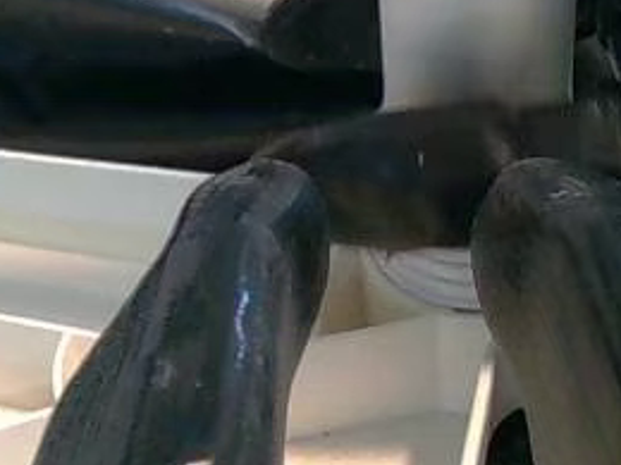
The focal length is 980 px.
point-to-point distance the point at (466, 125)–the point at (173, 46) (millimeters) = 157
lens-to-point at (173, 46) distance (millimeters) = 304
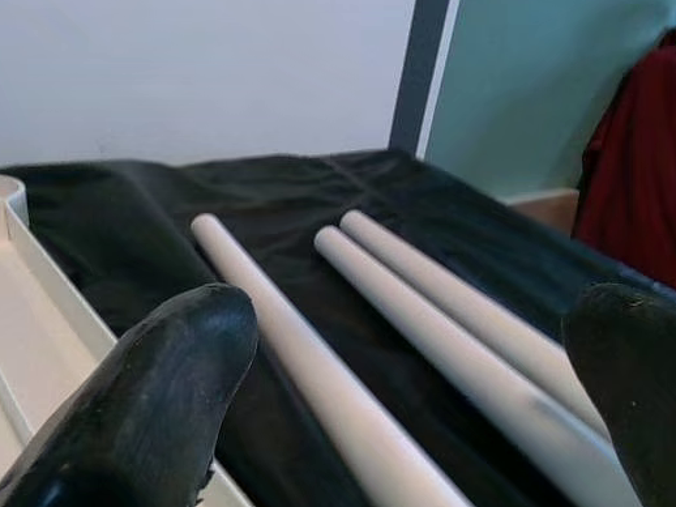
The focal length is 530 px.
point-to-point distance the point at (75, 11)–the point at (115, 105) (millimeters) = 92
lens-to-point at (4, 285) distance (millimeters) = 333
